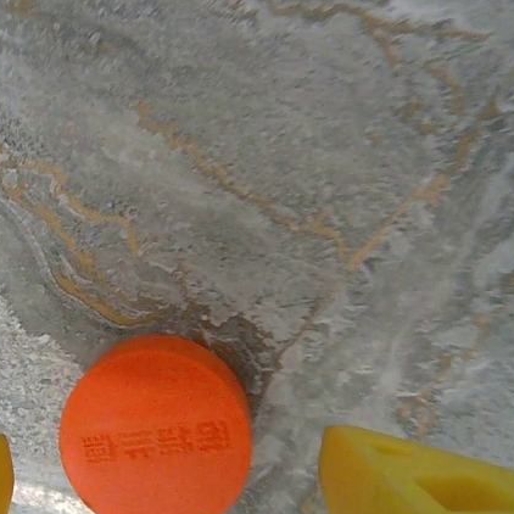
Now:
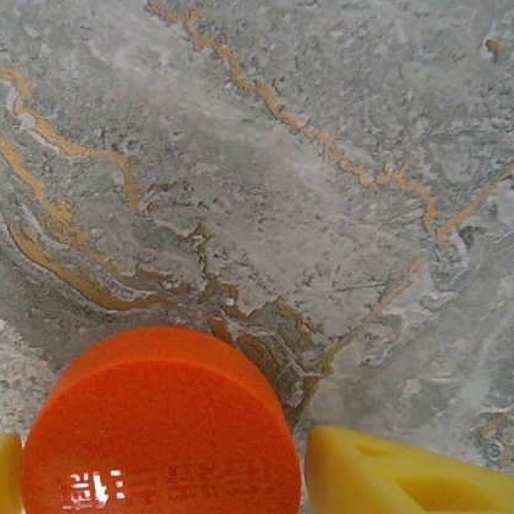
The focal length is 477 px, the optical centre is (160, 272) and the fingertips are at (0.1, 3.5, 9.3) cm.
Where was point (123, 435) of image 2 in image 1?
[126, 408]
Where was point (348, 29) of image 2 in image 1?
[272, 130]
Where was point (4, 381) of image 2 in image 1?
[48, 379]
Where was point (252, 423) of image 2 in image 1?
[215, 397]
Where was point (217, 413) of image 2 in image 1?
[190, 390]
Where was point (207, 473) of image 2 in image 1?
[185, 434]
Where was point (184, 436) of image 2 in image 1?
[168, 407]
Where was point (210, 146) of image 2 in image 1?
[184, 210]
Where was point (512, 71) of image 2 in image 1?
[386, 151]
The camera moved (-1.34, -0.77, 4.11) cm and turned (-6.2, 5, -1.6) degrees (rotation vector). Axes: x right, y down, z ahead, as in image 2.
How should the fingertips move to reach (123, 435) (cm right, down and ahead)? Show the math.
Same point in image 1: (126, 408)
Lens distortion: small
Corrected for the turn = (126, 408) rotated by (6.2, -5, 1.6) degrees = (82, 353)
Disparity in y = 353 - 435 = -82 px
Pixels from centre = 353 - 272 = 81 px
Depth = (focal length × move down - pixels from centre × move ahead) / disparity = (477 × (-0.77) - 81 × 4.11) / (-82) = (-367.29 - 332.91) / (-82) = -700.2 / (-82) = 8.5 cm
Right of the camera = (x - centre x) × depth / focal length = (123 - 160) × 8.5 / 477 = -0.7 cm
Down from the camera = (y - centre y) × depth / focal length = (435 - 272) × 8.5 / 477 = 2.9 cm
Offset = (right, down, depth) - fingertips = (-0.7, 2.9, 8.5) - (0.1, 3.5, 9.3) = (-0.8, -0.6, -0.8) cm
If I closed now, would that point be between the fingertips? yes
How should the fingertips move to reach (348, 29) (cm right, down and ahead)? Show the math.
Same point in image 1: (272, 130)
Lens distortion: small
Corrected for the turn = (272, 130) rotated by (6.2, -5, 1.6) degrees = (237, 77)
Disparity in x = 237 - 348 = -111 px
Pixels from centre = 237 - 160 = 77 px
Depth = (focal length × move right - pixels from centre × move ahead) / disparity = (477 × (-1.34) - 77 × 4.11) / (-111) = (-639.18 - 316.47) / (-111) = -955.65 / (-111) = 8.6 cm
Right of the camera = (x - centre x) × depth / focal length = (348 - 160) × 8.6 / 477 = 3.4 cm
Down from the camera = (y - centre y) × depth / focal length = (29 - 272) × 8.6 / 477 = -4.4 cm
Offset = (right, down, depth) - fingertips = (3.4, -4.4, 8.6) - (0.1, 3.5, 9.3) = (3.3, -7.9, -0.7) cm
If I closed now, would that point be between the fingertips? no
